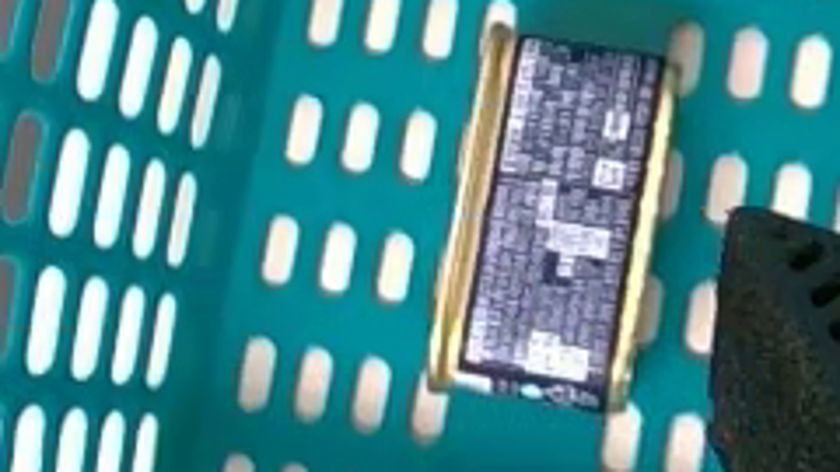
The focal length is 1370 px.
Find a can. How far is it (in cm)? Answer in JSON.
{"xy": [551, 225], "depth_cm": 34.5}
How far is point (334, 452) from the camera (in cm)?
40.6
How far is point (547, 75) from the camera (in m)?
0.351
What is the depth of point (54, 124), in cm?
32.4
